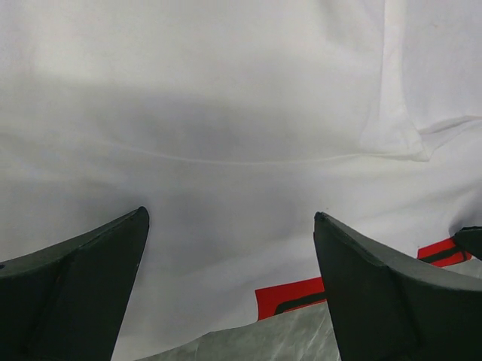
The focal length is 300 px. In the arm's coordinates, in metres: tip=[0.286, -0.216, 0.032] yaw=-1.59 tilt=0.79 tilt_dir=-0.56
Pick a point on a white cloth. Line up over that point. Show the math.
White cloth: pixel (235, 118)
Spot straight below the gripper: (213, 206)
Error right in the image ~ 0.013 m
Error up in the image ~ 0.048 m
Image right, in the arm's axes = (cos(yaw), sin(yaw)) = (cos(-1.59), sin(-1.59)) = (-0.019, -1.000)
Image up, in the arm's axes = (-sin(yaw), cos(yaw)) = (1.000, -0.019)
Move = error right * image right + error up * image up = 0.013 * (-0.019, -1.000) + 0.048 * (1.000, -0.019) = (0.048, -0.014) m
New position = tip + move = (0.286, -0.216) + (0.048, -0.014) = (0.334, -0.230) m
Distance to move = sqrt(0.048**2 + (-0.014)**2) = 0.050 m
Lined up already (within 0.02 m)? 0.050 >= 0.02, so no
